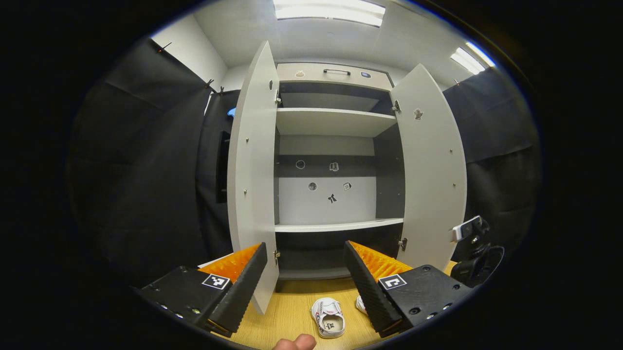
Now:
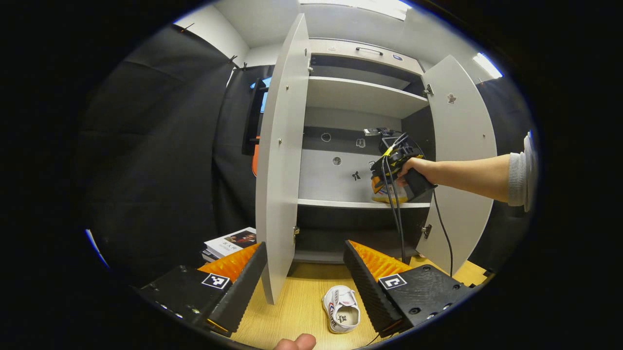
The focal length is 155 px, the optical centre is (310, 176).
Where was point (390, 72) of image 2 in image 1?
[358, 92]
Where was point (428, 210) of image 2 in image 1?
[402, 225]
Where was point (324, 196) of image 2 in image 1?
[303, 219]
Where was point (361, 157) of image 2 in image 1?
[335, 180]
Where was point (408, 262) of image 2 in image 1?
hidden
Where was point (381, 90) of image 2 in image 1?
[348, 115]
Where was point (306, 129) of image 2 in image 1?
[280, 158]
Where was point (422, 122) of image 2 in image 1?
[392, 140]
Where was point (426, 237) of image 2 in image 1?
[403, 249]
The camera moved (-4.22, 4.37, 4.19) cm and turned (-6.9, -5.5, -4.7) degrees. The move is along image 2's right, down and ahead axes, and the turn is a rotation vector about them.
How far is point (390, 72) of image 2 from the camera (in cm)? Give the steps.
Same point in image 1: (358, 92)
Lens distortion: too large to triangulate
Estimated depth ≈ 44.1 cm
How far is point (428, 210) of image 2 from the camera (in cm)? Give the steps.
Same point in image 1: (402, 225)
Lens distortion: too large to triangulate
Estimated depth ≈ 40.6 cm
